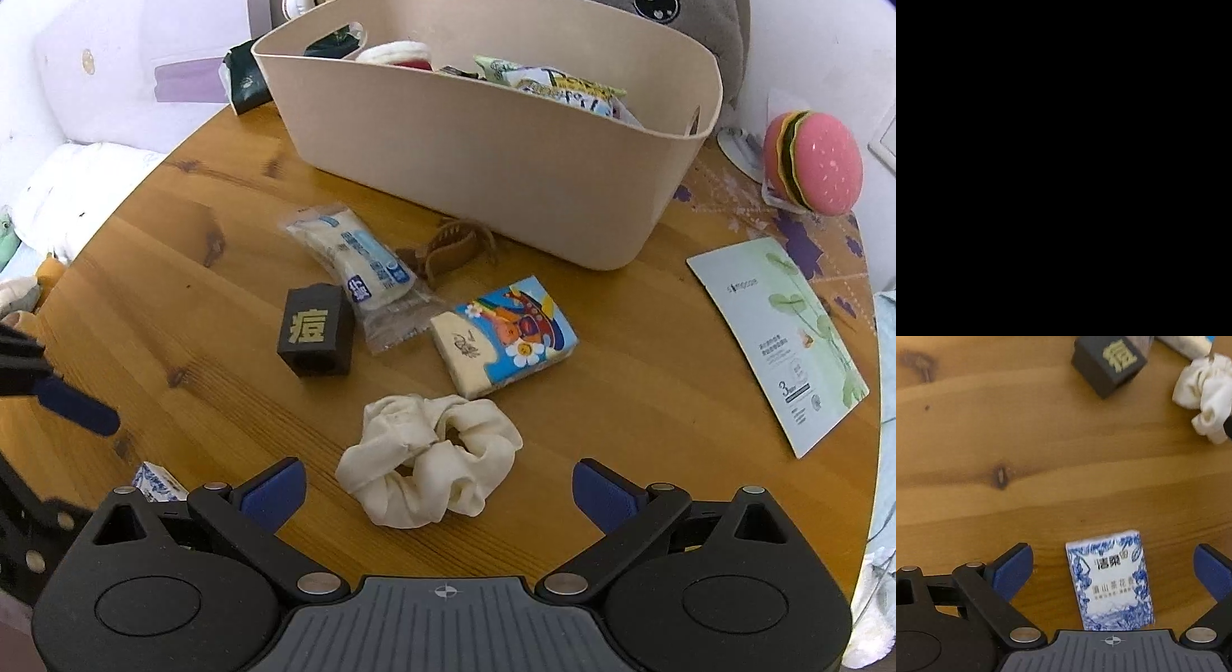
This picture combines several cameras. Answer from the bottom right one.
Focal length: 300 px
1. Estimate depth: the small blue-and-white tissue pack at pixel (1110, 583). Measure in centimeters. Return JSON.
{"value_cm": 17.9}
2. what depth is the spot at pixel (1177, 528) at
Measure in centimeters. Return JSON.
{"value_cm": 21.0}
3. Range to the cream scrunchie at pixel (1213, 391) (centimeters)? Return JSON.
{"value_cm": 17.9}
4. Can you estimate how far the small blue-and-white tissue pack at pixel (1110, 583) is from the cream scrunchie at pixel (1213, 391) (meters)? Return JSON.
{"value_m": 0.148}
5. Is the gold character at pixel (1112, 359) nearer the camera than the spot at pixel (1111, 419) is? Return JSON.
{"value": true}
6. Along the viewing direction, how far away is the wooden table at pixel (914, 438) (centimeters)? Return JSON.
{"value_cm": 18.7}
